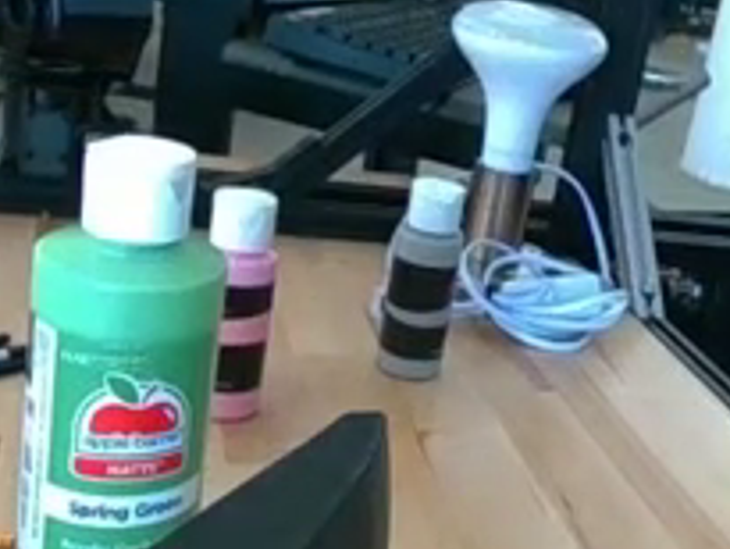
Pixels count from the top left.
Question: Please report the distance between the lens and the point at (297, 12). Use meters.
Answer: Approximately 0.813 m.

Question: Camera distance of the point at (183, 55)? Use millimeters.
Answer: Approximately 815 mm.

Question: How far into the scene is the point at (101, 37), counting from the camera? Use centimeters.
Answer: Approximately 67.3 cm.

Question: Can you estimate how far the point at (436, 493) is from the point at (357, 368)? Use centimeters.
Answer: Approximately 11.6 cm.

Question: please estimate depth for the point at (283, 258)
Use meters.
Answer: Approximately 0.699 m.

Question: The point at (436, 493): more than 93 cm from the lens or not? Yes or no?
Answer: No.

